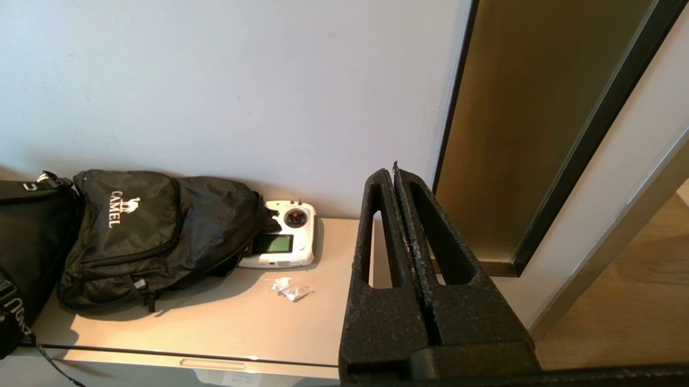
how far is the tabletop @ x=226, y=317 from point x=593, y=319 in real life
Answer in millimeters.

About 1625 millimetres apart.

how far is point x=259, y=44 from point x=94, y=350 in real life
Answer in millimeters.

About 626 millimetres apart.

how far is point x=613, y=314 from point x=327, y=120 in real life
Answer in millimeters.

About 1671 millimetres apart.

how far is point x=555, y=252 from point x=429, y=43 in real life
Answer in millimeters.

About 698 millimetres apart.

